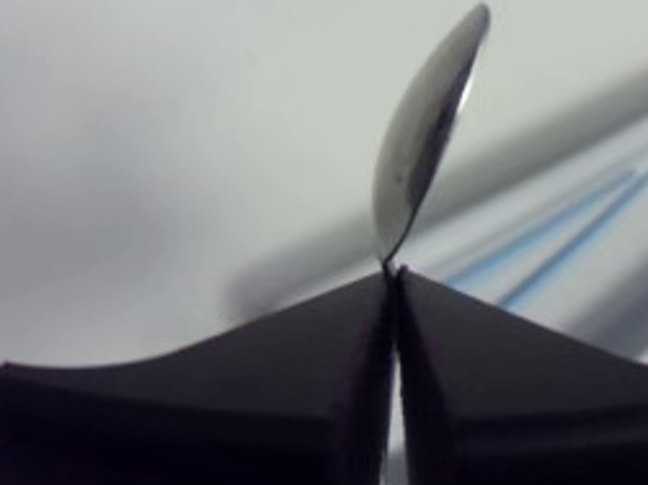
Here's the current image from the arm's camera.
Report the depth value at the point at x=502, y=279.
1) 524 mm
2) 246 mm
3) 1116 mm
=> 2)
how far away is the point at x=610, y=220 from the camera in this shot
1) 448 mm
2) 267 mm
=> 2)
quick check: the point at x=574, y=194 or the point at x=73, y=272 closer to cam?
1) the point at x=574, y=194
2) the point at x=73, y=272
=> 2)
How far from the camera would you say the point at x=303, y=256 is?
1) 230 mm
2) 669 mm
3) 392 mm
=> 1)
